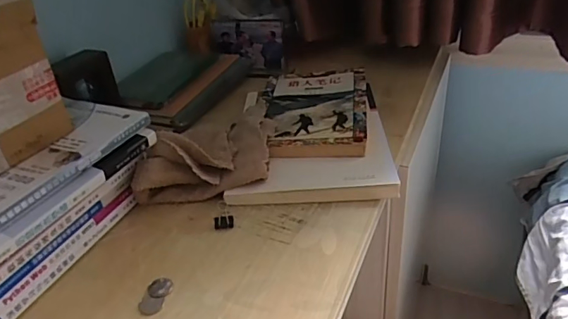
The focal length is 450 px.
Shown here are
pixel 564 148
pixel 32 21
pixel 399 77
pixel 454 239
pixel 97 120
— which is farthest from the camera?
pixel 454 239

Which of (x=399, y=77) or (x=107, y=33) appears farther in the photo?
(x=107, y=33)

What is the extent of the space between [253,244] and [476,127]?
64.4 centimetres

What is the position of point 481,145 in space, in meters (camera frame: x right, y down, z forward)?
(0.405, -0.029, 0.940)

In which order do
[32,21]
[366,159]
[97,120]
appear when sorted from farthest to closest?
[366,159] → [97,120] → [32,21]

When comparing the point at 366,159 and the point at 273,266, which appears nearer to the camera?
the point at 273,266

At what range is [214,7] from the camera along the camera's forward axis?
77.1 cm

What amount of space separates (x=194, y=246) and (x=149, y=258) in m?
0.044

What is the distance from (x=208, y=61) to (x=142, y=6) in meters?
0.577

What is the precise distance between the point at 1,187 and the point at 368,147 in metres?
0.367

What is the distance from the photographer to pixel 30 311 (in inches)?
15.25

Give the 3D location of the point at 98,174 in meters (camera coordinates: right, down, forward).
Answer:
(-0.171, 0.014, 0.416)

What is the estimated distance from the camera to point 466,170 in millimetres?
1003

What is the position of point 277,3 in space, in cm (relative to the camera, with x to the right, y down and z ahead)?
(-1.3, -31.3, 90.9)

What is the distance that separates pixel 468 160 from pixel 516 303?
48.7cm

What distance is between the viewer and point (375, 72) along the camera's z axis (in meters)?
0.717

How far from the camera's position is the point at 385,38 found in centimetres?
77.6

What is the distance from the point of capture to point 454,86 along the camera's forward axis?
2.793 ft

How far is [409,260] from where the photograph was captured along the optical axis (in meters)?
1.257

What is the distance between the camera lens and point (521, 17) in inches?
30.16

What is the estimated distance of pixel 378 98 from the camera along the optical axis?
668 millimetres

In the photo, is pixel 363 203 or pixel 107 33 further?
pixel 107 33

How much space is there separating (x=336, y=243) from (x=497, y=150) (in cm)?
65.3
